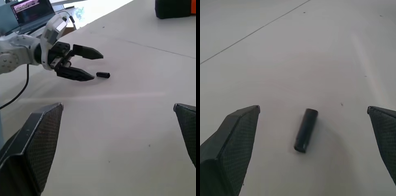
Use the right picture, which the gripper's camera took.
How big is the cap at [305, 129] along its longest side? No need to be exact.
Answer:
3 centimeters
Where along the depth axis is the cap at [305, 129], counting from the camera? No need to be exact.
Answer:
12 centimeters
